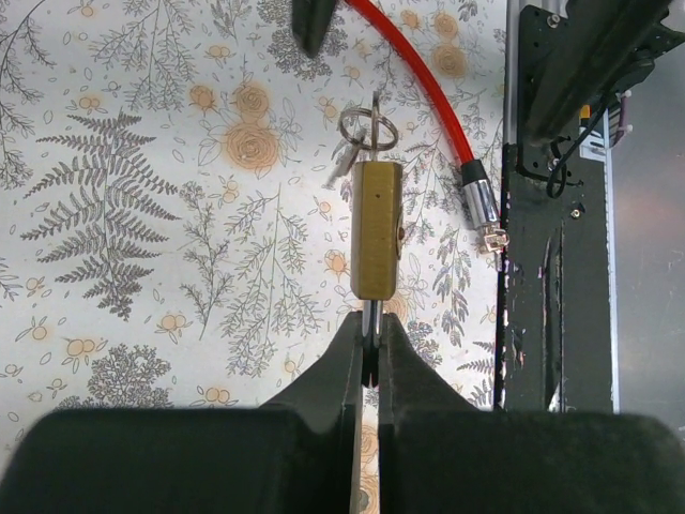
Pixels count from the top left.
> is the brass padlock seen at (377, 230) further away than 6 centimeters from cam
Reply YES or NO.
YES.
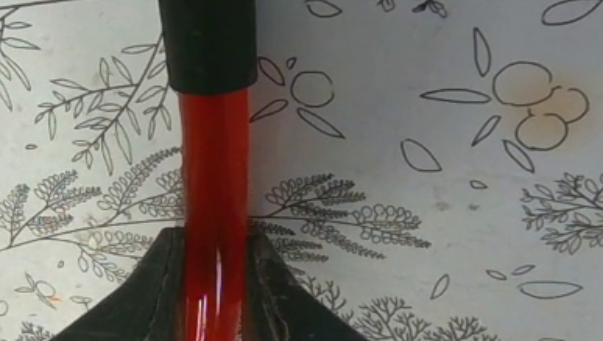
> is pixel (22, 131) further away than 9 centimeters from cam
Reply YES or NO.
YES.
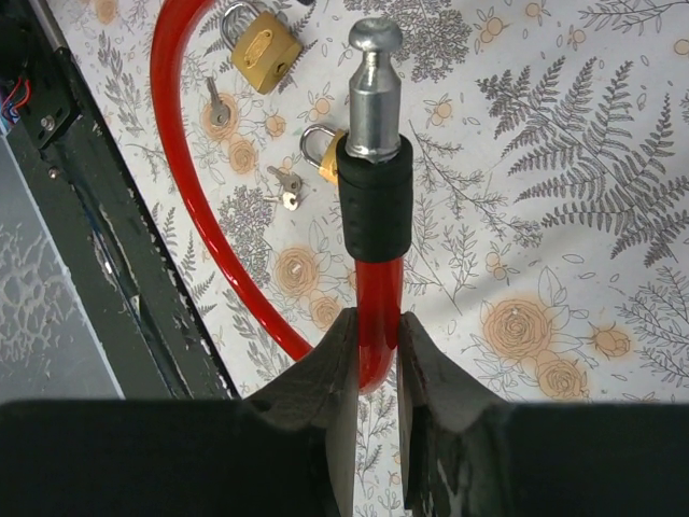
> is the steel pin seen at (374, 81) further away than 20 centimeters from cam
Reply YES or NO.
NO.
